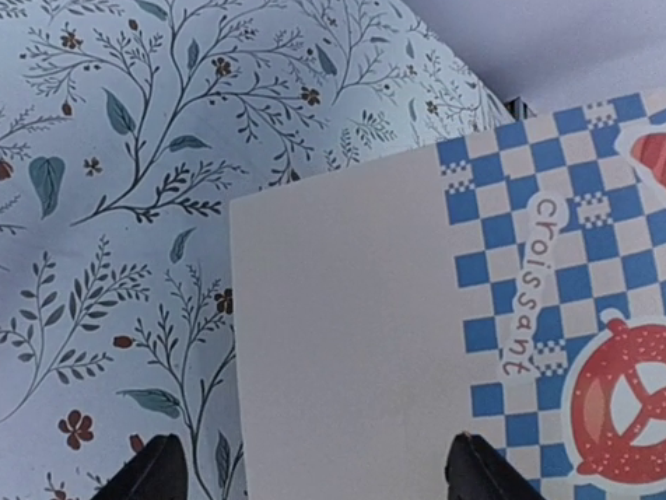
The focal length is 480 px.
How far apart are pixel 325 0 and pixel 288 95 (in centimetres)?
14.8

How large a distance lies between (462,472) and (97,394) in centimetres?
17.1

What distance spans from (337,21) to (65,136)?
0.287 meters

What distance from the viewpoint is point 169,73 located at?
276 millimetres

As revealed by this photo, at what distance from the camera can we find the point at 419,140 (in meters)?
0.422

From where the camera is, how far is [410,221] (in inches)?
7.04

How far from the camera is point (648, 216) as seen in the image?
0.132 m

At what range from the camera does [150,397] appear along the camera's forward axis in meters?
0.210

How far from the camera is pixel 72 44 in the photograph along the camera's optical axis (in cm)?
23.7

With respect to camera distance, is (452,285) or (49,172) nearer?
(452,285)

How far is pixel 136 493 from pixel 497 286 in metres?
0.127

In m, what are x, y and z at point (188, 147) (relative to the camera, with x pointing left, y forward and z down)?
(0.085, 0.268, -0.060)

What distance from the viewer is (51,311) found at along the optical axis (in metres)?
0.192

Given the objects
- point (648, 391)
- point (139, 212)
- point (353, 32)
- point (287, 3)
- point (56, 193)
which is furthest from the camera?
point (353, 32)

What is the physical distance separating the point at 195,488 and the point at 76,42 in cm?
25.7

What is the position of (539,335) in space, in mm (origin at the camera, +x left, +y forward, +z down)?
(-67, 143, 28)

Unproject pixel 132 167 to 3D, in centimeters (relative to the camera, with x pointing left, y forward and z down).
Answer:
(10.9, 24.1, -4.4)

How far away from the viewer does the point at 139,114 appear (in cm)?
25.4

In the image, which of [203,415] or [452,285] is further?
[203,415]

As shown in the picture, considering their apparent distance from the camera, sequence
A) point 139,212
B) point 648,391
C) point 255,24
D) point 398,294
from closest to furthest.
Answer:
point 648,391, point 398,294, point 139,212, point 255,24

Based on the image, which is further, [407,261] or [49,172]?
[49,172]

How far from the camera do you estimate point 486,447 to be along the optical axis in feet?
0.281

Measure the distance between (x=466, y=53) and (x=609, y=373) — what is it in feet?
1.898
